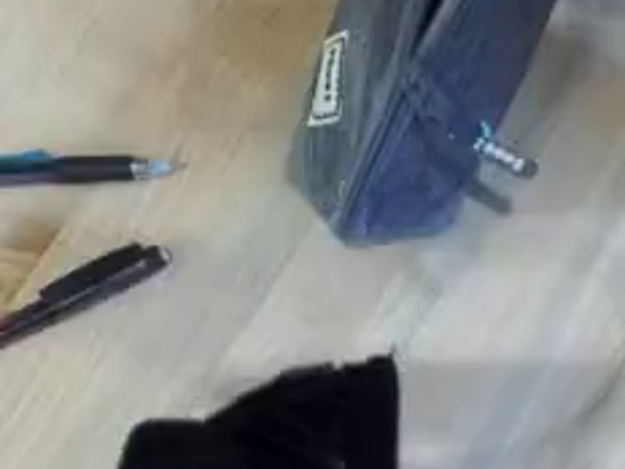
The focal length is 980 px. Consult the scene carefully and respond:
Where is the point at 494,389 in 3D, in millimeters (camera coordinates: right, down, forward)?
(79, 67, 417)

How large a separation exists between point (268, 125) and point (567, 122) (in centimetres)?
13.4

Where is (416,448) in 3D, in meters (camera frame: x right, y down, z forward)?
(0.045, 0.092, 0.414)

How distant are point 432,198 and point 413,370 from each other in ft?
0.253

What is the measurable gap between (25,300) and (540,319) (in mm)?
224

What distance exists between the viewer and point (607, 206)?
430 mm

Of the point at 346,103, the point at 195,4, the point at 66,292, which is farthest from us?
the point at 195,4

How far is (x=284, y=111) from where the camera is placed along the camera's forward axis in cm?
44.7

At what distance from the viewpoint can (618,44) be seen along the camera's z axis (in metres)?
0.445

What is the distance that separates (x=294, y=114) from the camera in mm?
447

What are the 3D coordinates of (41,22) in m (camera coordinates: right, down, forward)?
(-0.120, -0.094, 0.462)

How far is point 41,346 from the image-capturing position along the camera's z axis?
1.416ft

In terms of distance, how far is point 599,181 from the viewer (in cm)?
43.3

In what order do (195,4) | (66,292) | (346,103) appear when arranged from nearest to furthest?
(346,103), (66,292), (195,4)

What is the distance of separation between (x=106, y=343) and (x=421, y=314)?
0.449 ft

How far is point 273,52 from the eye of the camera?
1.487 feet

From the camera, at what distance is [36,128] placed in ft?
1.483

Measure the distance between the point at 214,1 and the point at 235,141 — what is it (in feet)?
0.217

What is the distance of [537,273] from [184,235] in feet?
0.512

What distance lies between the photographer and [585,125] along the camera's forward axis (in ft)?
1.439

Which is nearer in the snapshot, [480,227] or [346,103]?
[346,103]

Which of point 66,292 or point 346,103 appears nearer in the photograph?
point 346,103

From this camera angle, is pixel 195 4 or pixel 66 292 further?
pixel 195 4
